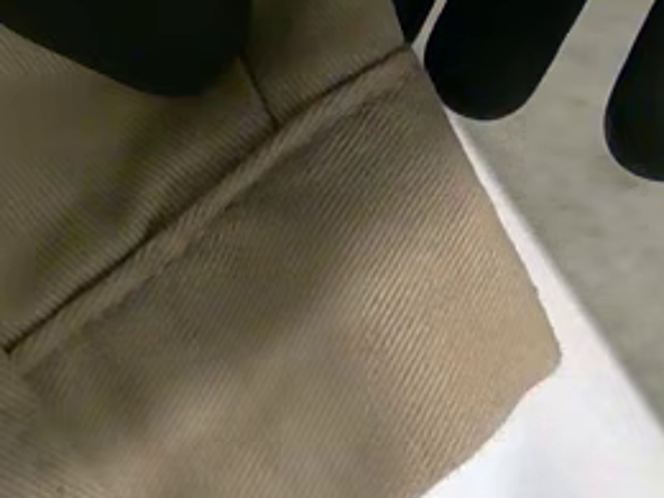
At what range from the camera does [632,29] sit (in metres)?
0.573

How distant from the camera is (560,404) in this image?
1.624 ft

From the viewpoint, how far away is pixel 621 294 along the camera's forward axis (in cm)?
60.2

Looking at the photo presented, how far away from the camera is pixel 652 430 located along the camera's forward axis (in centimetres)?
58.5

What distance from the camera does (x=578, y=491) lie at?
0.453m

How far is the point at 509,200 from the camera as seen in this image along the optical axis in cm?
62.3

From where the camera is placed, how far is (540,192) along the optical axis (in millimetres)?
614

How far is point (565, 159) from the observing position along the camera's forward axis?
60.3 centimetres
